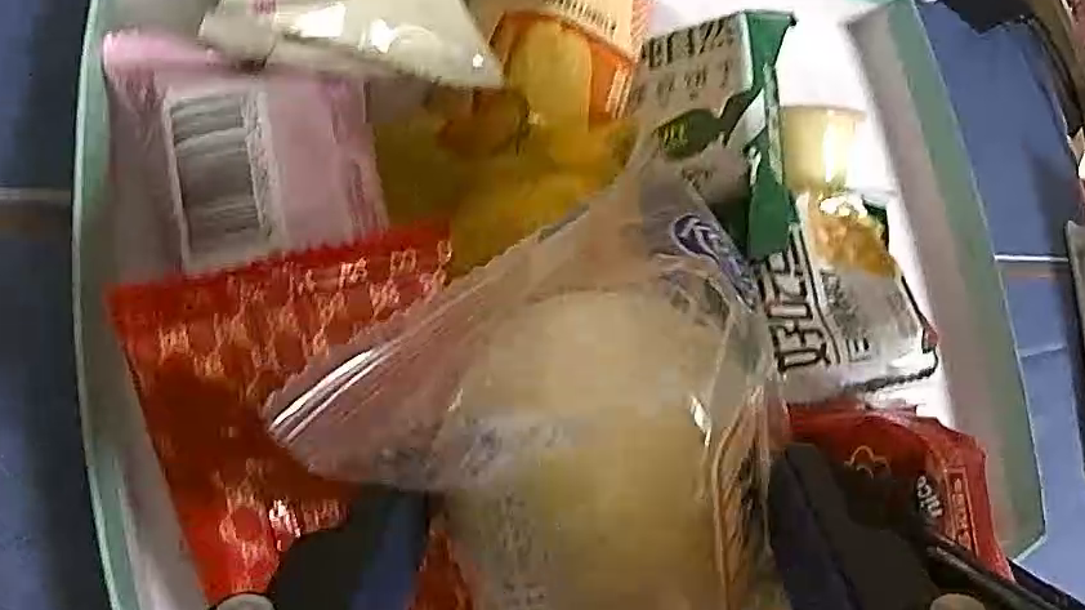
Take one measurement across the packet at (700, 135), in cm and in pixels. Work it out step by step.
Real size: about 3.5 cm
Edge pixels: (651, 136), (783, 134)
Size in pixels = sqrt((783 - 651)^2 + (136 - 134)^2) = 132 px
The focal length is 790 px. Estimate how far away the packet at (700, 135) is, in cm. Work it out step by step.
Depth = focal length * real size / size in pixels = 790 * 3.5 / 132 = 20.9 cm
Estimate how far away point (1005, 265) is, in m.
0.347
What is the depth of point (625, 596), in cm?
9.2
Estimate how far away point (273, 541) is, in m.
0.126
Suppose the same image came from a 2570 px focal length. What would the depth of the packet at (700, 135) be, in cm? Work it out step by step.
Depth = focal length * real size / size in pixels = 2570 * 3.5 / 132 = 68.1 cm
